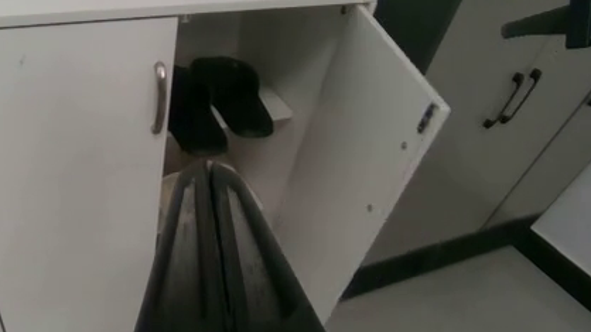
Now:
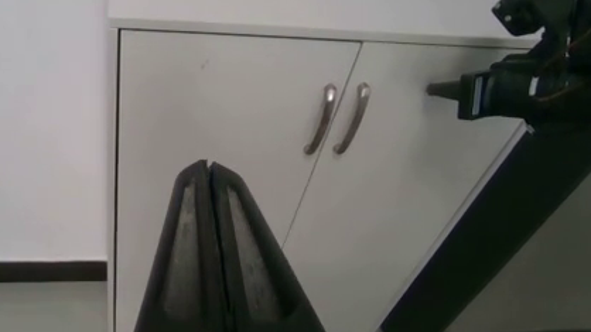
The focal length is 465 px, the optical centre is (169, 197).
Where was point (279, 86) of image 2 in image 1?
[108, 72]
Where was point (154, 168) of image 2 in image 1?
[0, 176]
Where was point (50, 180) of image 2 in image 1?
out of view
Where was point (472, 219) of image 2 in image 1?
hidden
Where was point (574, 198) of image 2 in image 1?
hidden
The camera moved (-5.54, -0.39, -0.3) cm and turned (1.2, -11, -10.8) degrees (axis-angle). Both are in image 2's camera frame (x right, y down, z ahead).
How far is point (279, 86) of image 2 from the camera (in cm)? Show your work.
In image 1: (108, 72)
Lens distortion: small
With the camera's turn undone = (108, 72) rotated by (-1.2, 11, 10.8) degrees = (221, 82)
Shift in x = 221 − 279 = -58 px
Pixels from centre = 221 − 169 = 52 px
Depth = (focal length × move right − pixels from centre × move ahead) / shift = (465 × (-5.54) − 52 × (-0.3)) / (-58) = (-2576.1 − (-15.6)) / (-58) = -2560.5 / (-58) = 44.1 cm
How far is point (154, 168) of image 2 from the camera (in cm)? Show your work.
In image 1: (0, 176)
Lens distortion: small
With the camera's turn undone = (0, 176) rotated by (-1.2, 11, 10.8) degrees = (101, 165)
Shift in x = 101 − 154 = -53 px
Pixels from centre = 101 − 169 = -68 px
Depth = (focal length × move right − pixels from centre × move ahead) / shift = (465 × (-5.54) − (-68) × (-0.3)) / (-53) = (-2576.1 − 20.4) / (-53) = -2596.5 / (-53) = 49.0 cm
